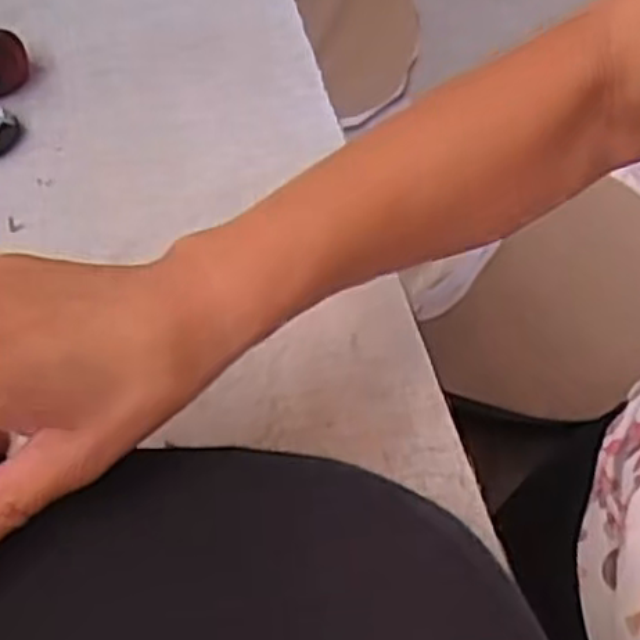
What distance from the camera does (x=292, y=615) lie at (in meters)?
0.307

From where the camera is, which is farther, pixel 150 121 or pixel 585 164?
pixel 150 121

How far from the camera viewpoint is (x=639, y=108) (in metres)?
0.360

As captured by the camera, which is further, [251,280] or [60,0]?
[60,0]

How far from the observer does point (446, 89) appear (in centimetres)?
37.0

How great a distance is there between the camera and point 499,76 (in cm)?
36.9

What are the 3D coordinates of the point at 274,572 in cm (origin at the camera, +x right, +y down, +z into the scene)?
(-1.4, 8.1, 31.0)

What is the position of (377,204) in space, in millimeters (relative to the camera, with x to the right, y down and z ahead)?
(20, -41, 335)

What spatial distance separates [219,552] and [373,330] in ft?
0.479

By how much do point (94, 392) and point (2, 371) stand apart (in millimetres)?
29

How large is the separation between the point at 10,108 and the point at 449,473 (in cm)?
30.0

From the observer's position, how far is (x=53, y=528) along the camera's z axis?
0.315m

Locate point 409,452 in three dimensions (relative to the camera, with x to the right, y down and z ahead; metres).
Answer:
(0.037, 0.055, 0.399)

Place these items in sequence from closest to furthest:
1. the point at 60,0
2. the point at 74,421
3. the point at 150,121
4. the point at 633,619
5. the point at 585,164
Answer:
1. the point at 74,421
2. the point at 585,164
3. the point at 633,619
4. the point at 150,121
5. the point at 60,0

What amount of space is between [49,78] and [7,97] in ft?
0.088

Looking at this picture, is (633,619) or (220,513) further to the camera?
(633,619)

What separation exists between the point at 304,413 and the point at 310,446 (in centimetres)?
1.5

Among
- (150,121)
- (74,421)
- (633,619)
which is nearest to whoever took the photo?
(74,421)

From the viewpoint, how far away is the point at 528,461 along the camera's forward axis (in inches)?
30.56

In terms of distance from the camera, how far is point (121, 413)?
308 millimetres

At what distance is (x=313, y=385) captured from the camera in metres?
0.417

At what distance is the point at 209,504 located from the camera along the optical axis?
0.316m

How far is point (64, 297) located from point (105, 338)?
2.0 centimetres
